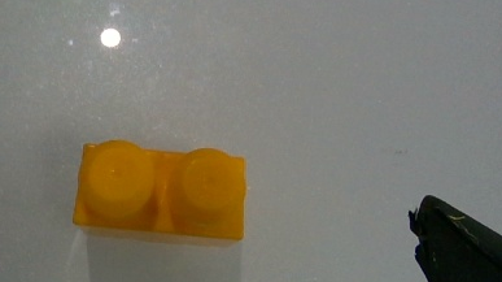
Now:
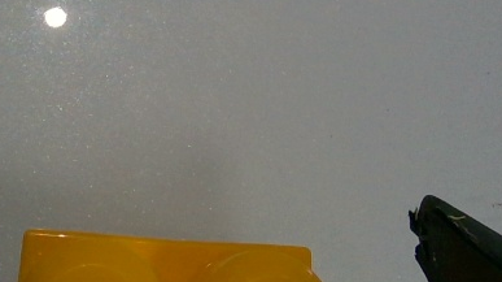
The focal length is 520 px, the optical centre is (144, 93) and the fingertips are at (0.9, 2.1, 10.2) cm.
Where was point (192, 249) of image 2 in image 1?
[172, 152]
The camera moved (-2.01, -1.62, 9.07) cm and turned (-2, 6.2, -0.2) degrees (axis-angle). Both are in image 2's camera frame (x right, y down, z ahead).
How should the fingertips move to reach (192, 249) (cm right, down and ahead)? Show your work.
Match in image 1: (172, 152)
Lens distortion: small
With the camera's turn undone = (172, 152) rotated by (2, -6.2, 0.2) degrees = (115, 134)
Disparity in y = 134 - 249 = -115 px
Pixels from centre = 134 - 93 = 41 px
Depth = (focal length * move down - pixels from centre * move ahead) / disparity = (520 * (-1.62) - 41 * 9.07) / (-115) = (-842.4 - 371.87) / (-115) = -1214.27 / (-115) = 10.6 cm
Right of the camera = (x - centre x) * depth / focal length = (192 - 144) * 10.6 / 520 = 1.0 cm
Down from the camera = (y - centre y) * depth / focal length = (249 - 93) * 10.6 / 520 = 3.2 cm
From the fingertips = (right, down, depth) - fingertips = (1.0, 3.2, 10.6) - (0.9, 2.1, 10.2) = (0.1, 1.1, 0.4) cm
Between the fingers? maybe
